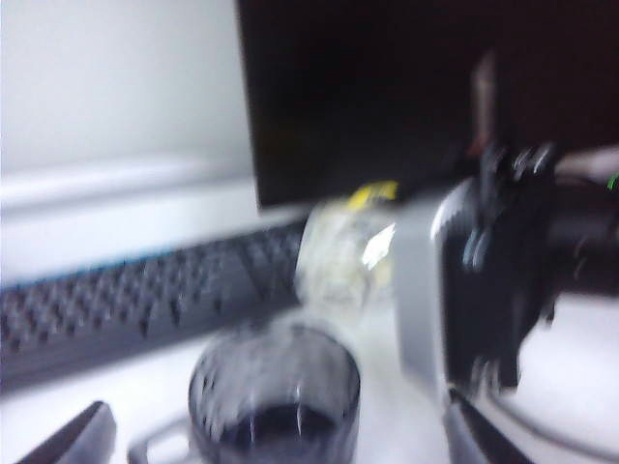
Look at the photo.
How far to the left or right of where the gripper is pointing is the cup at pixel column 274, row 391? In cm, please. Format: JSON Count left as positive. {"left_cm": 1.6}
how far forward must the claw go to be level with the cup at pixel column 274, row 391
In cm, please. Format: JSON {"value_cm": 10.6}
